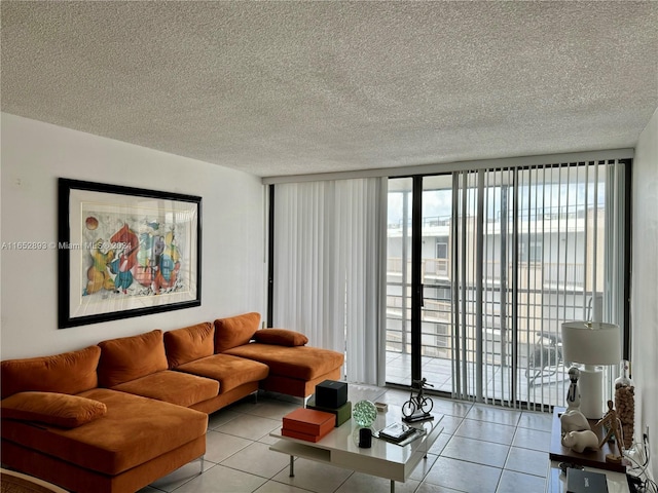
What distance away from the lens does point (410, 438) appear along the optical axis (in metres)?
3.12

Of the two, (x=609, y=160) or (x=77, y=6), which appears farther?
(x=609, y=160)

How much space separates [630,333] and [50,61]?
4755mm

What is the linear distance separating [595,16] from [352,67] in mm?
1063

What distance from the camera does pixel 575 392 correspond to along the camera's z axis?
3045 millimetres

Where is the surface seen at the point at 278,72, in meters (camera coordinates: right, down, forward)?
(-0.27, -0.91, 2.43)

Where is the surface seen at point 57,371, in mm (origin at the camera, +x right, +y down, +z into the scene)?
(-1970, 905, 3369)

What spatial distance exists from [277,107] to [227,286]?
9.59ft

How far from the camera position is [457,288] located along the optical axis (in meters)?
4.85

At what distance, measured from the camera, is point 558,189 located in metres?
4.41

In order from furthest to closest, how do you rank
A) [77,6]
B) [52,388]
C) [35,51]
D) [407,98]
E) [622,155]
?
[622,155] → [52,388] → [407,98] → [35,51] → [77,6]

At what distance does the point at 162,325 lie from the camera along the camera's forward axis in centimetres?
460

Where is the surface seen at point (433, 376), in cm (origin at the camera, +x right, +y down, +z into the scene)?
(122, 152, 544)

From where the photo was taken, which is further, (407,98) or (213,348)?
(213,348)

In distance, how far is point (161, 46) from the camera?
7.01ft

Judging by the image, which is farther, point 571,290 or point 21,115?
point 571,290

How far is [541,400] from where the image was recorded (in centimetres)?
454

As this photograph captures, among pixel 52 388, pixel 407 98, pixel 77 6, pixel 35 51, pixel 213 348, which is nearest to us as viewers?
pixel 77 6

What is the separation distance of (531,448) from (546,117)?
258cm

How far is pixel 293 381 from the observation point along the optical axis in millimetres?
4539

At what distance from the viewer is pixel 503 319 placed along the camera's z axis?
4652 mm

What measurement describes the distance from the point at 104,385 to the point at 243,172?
2.90m

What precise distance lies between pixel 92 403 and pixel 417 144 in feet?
10.4
